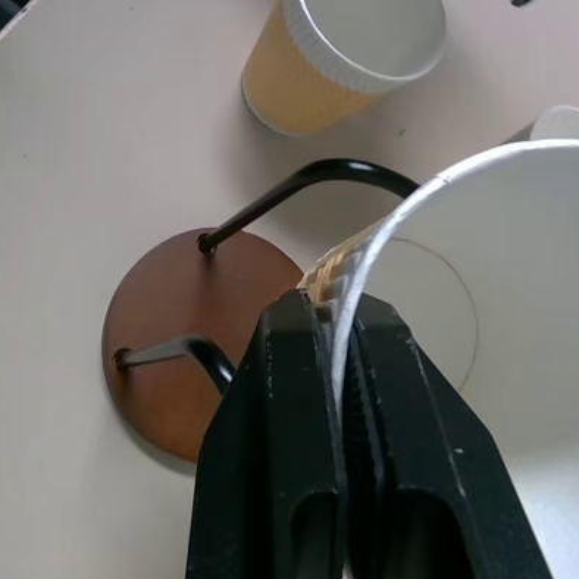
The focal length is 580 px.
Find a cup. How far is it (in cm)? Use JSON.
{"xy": [354, 27], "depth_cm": 28.9}
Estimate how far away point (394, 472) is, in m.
0.059
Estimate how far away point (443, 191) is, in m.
0.082
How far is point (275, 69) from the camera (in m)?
0.268
